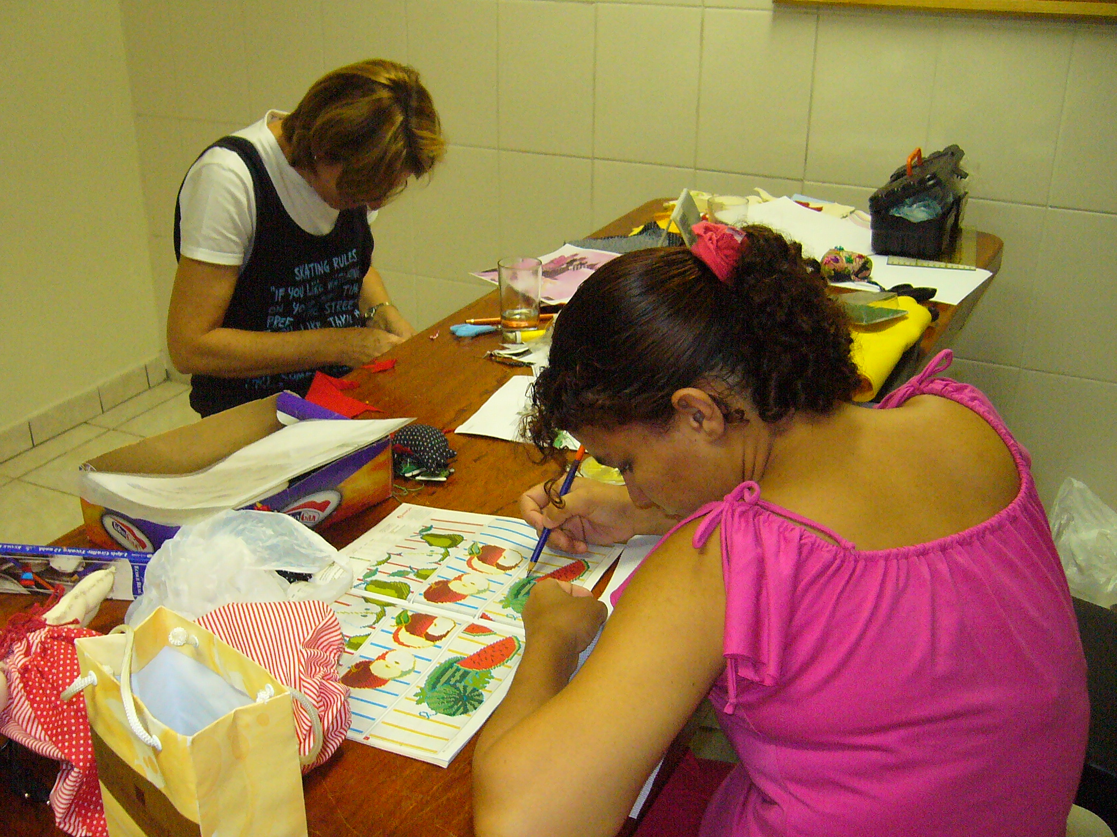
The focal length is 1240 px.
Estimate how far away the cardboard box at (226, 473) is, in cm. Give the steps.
Edges: (80, 469), (410, 419)
Real size ≈ 38.7 cm
Size in pixels = √((410 - 80)² + (469 - 419)²) = 334 px
Depth = focal length · real size / size in pixels = 1240 · 38.7 / 334 = 143.7 cm
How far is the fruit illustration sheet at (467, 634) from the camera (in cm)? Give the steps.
Edges: (341, 552), (621, 550)
Real size ≈ 28.0 cm
Size in pixels = √((621 - 341)² + (552 - 550)²) = 280 px
Depth = focal length · real size / size in pixels = 1240 · 28.0 / 280 = 124.0 cm
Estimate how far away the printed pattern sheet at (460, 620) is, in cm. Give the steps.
Edges: (340, 551), (621, 551)
Real size ≈ 28.0 cm
Size in pixels = 621 - 340 = 281 px
Depth = focal length · real size / size in pixels = 1240 · 28.0 / 281 = 123.6 cm
